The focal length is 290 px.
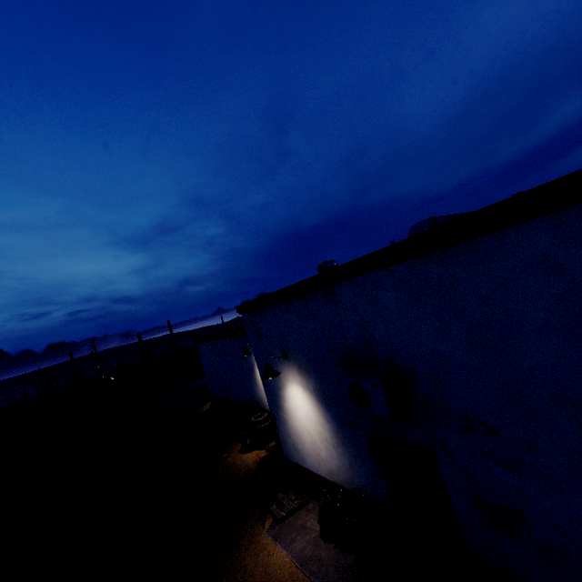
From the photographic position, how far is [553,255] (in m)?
2.62

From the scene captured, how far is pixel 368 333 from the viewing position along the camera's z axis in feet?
14.9

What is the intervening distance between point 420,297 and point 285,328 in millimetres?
3308

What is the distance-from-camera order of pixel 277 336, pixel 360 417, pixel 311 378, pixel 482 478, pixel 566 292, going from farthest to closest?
pixel 277 336 → pixel 311 378 → pixel 360 417 → pixel 482 478 → pixel 566 292

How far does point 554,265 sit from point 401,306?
1.67 meters

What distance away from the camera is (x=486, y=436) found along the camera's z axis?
3.44 meters

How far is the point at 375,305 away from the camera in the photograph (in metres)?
4.33

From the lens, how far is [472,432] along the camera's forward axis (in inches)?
141

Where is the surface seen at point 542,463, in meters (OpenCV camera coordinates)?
(2.63, 1.80, 3.04)

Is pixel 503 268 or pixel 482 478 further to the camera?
pixel 482 478

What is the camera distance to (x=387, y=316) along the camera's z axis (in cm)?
420

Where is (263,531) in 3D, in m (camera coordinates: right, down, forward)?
(-0.62, 5.40, 6.53)

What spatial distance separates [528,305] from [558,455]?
155 cm

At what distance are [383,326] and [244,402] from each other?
11103 millimetres

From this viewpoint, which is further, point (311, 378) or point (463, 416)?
point (311, 378)

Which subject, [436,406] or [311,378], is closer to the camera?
[436,406]

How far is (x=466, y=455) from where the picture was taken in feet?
12.1

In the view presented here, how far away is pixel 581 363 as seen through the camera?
2.63 m

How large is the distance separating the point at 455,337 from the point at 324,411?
337 cm

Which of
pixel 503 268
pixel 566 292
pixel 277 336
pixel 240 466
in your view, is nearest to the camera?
pixel 566 292

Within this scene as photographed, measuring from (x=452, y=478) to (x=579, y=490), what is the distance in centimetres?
139

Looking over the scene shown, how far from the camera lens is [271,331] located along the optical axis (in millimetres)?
6957

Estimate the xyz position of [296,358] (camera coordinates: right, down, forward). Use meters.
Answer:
(0.11, 1.48, 6.36)
